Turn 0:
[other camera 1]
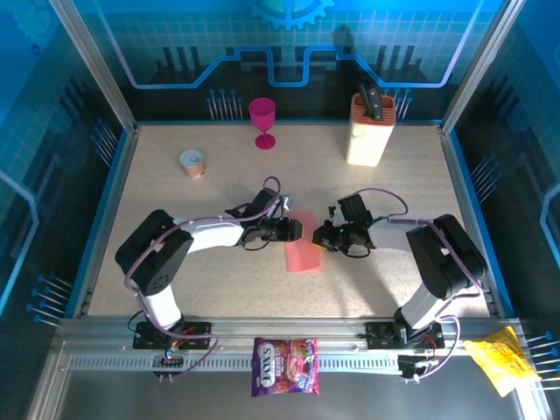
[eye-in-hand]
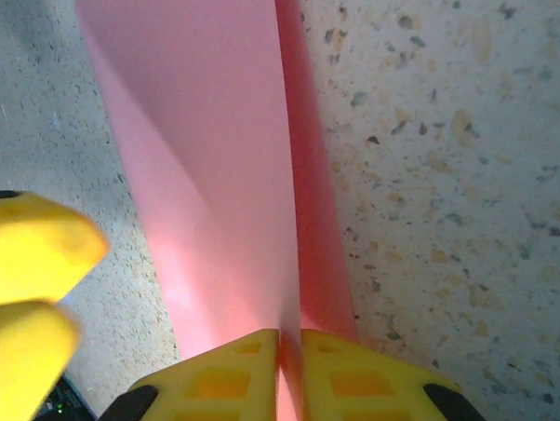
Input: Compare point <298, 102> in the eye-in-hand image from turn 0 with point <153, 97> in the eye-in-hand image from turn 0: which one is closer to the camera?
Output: point <298, 102> in the eye-in-hand image from turn 0
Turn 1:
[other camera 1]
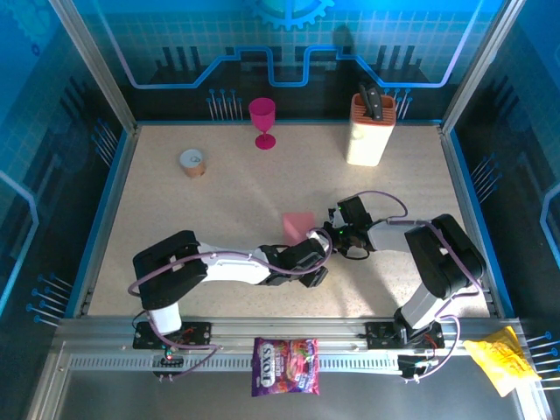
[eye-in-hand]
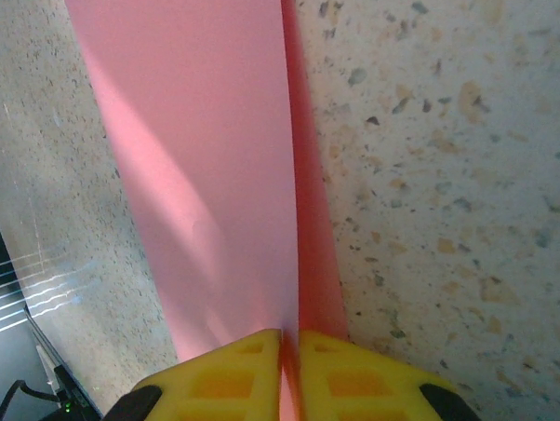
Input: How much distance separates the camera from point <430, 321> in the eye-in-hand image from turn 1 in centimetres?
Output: 6.7 centimeters
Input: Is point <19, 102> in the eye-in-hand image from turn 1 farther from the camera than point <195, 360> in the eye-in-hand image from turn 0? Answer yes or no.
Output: yes
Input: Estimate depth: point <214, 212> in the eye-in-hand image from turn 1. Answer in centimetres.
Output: 10.6 centimeters
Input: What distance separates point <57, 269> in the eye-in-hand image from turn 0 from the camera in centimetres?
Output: 12.5 centimeters
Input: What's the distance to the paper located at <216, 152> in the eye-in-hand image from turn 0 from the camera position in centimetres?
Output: 10.2 centimeters
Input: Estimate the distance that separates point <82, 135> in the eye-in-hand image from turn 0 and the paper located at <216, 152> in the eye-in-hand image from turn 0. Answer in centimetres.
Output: 10.9 centimeters
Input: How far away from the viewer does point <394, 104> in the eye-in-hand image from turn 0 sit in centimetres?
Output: 6.5 centimeters
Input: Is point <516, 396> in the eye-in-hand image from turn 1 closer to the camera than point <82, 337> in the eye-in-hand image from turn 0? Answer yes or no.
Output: yes
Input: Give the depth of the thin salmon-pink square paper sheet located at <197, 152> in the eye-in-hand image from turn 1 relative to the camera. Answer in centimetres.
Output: 10.3 centimeters
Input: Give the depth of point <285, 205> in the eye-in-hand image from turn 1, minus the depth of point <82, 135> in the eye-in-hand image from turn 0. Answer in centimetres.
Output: -9.1 centimeters
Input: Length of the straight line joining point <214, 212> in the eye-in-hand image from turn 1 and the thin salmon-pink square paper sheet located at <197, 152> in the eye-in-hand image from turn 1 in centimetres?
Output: 1.8 centimeters
